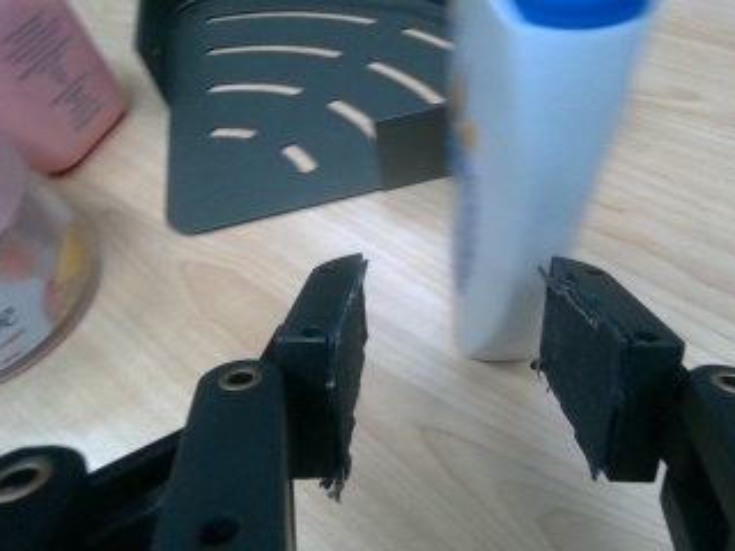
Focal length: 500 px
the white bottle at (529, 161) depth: 10.4cm
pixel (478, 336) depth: 16.4cm
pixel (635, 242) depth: 20.1cm
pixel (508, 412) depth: 16.9cm
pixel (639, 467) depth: 7.5cm
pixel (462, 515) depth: 15.3cm
